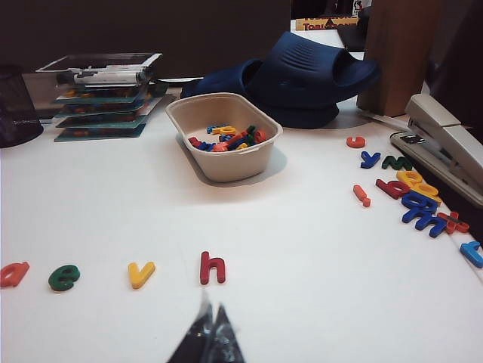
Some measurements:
- distance from fingertips to the stapler at pixel <436, 140>?
- The gap is 14.6 inches.
